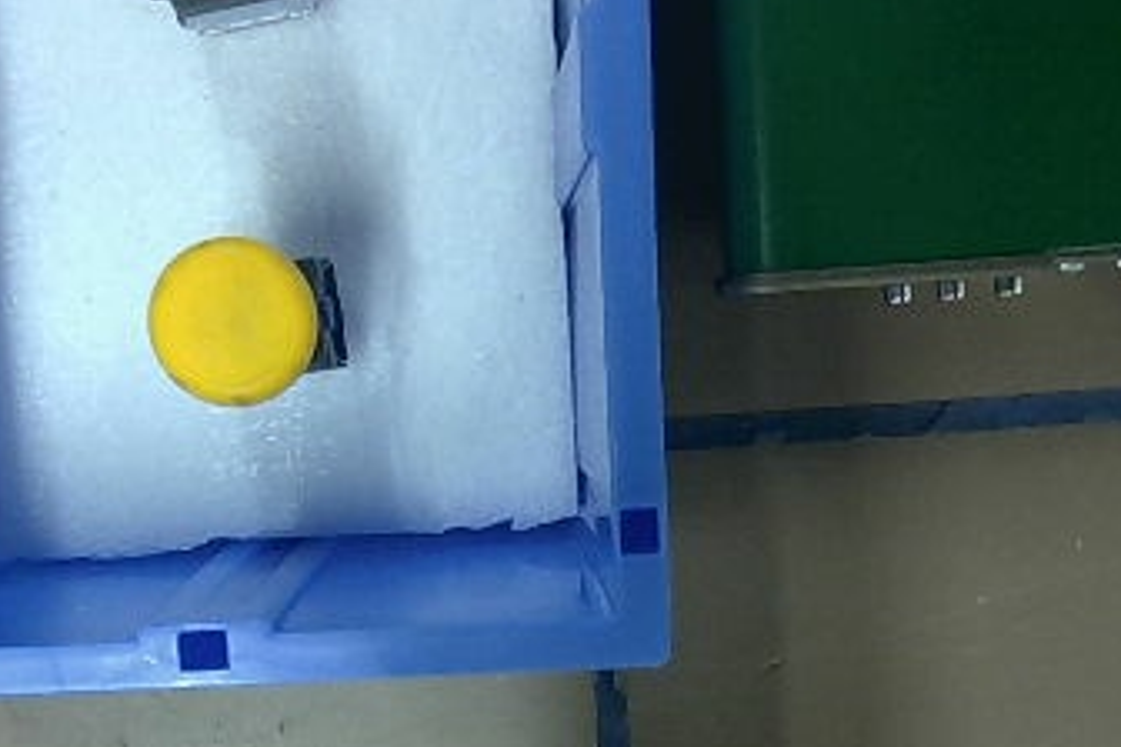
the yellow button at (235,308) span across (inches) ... 1.5
